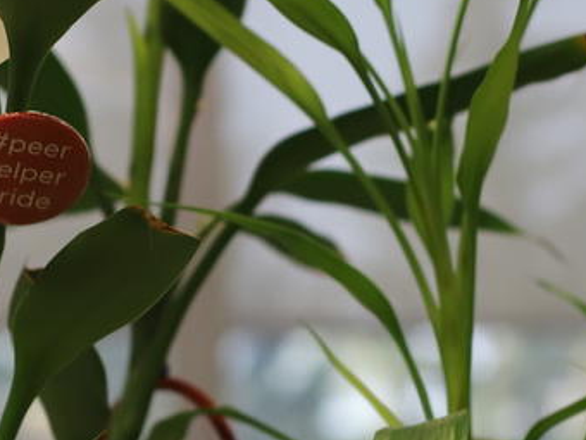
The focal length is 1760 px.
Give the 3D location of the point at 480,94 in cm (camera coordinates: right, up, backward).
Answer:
(7, 5, -72)

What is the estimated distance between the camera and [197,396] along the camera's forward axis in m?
0.83

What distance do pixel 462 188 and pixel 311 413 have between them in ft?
12.6

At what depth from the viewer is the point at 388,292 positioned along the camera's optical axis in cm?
433

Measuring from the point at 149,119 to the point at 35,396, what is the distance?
0.61 feet

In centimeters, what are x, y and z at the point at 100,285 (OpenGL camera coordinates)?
(-7, -2, -65)

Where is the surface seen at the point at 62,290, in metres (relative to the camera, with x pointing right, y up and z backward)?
(-0.09, -0.03, -0.65)

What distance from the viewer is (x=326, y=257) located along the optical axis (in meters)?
0.77

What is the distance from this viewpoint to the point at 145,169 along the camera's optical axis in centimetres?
84

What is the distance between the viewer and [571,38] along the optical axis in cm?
79

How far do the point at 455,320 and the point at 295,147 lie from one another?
0.11 metres

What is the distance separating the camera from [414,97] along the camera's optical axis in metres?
0.75

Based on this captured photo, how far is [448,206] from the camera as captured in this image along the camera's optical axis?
0.76m

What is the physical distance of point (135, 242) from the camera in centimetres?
64

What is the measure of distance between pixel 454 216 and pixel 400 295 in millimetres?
3724

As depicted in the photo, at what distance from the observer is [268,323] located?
179 inches
